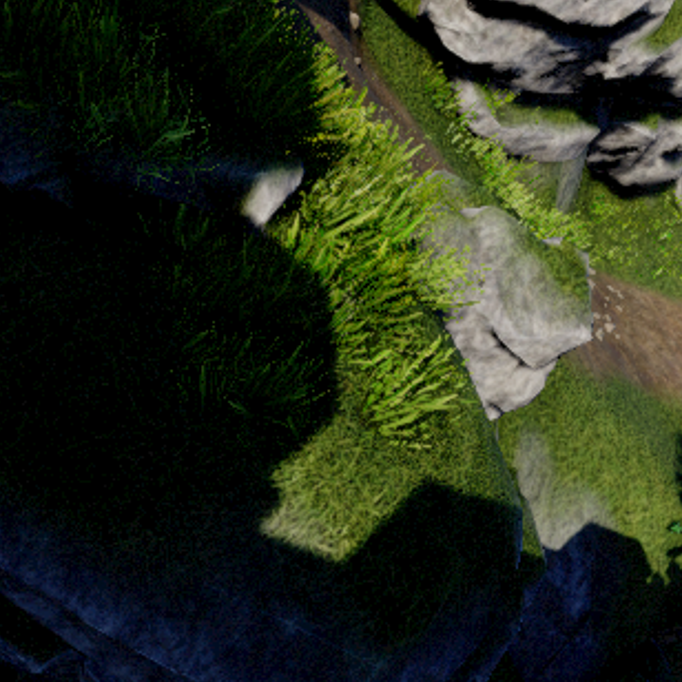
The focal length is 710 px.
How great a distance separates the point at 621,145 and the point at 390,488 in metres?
19.6

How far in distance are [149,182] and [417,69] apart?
487 inches

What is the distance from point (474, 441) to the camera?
665cm

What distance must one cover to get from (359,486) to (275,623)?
47.1 inches

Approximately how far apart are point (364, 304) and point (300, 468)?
199cm

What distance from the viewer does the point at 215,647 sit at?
15.2 ft

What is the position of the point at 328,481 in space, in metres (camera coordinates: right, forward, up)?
(-0.12, 5.21, -1.05)

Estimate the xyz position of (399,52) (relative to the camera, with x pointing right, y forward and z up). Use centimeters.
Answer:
(106, 1612, 605)

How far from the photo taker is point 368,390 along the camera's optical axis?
6.10m

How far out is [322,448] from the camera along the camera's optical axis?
5.35m

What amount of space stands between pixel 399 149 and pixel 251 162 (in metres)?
2.23

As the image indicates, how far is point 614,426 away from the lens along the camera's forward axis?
15.3m

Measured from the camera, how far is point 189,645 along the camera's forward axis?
15.1ft

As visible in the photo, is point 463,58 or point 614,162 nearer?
point 463,58

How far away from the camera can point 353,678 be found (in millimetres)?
4797

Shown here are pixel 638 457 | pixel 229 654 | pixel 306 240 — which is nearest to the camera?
pixel 229 654

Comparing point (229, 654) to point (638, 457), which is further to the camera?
point (638, 457)

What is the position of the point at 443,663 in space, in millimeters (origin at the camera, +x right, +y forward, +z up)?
(762, 5558, -2513)

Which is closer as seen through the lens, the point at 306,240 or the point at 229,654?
the point at 229,654

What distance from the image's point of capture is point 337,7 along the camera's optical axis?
13571 mm

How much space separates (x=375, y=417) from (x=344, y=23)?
956cm

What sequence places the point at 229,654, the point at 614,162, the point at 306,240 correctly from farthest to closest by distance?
the point at 614,162 → the point at 306,240 → the point at 229,654

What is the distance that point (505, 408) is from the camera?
1104cm
